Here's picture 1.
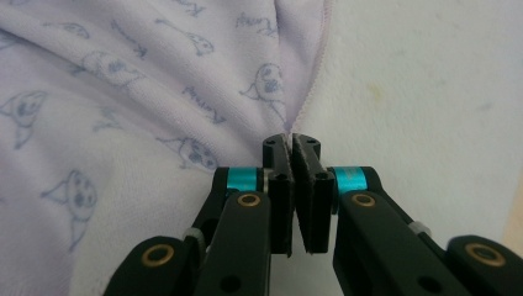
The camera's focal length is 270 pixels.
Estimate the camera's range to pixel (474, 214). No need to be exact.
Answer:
about 109 mm
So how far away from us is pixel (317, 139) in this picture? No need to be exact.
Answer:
about 122 mm
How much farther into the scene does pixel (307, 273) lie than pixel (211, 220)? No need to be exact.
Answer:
about 30 mm
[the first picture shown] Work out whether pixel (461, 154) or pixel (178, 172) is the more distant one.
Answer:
pixel (461, 154)
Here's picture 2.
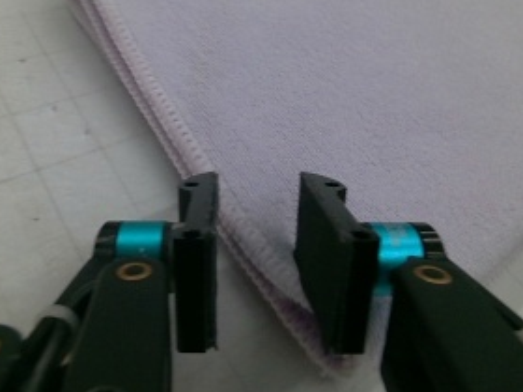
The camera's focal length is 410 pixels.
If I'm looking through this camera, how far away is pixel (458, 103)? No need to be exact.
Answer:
about 183 mm
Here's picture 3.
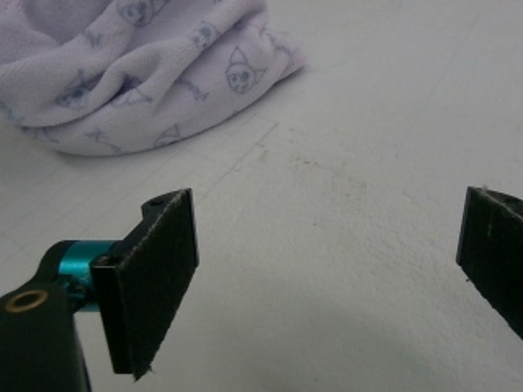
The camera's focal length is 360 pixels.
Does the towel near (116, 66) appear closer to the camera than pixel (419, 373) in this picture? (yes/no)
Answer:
no
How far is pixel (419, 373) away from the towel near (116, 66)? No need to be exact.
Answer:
about 196 mm
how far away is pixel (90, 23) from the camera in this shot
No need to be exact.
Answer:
about 190 mm
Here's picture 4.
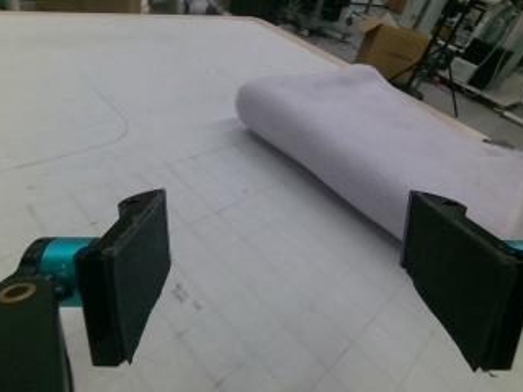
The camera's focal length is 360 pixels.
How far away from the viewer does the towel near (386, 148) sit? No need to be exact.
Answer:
about 234 mm
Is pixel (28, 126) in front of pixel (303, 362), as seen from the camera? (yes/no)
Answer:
no
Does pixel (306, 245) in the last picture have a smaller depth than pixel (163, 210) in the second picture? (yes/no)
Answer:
no
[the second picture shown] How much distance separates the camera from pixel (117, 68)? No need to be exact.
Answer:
about 131 mm
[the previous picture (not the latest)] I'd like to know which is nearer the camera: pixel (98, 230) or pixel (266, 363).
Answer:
pixel (266, 363)
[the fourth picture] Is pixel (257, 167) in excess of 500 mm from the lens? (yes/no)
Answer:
no
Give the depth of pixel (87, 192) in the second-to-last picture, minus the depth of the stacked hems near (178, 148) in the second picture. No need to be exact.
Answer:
96 mm
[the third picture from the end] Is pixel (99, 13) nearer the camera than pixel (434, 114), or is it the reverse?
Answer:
pixel (99, 13)
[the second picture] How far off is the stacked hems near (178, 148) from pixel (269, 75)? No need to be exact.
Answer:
about 60 mm
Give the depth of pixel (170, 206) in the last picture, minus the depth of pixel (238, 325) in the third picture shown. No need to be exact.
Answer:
52 mm
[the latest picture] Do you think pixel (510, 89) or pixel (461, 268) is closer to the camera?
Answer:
pixel (461, 268)
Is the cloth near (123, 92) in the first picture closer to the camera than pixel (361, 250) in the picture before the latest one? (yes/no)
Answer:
yes
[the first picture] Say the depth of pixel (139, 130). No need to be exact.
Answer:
about 102 mm
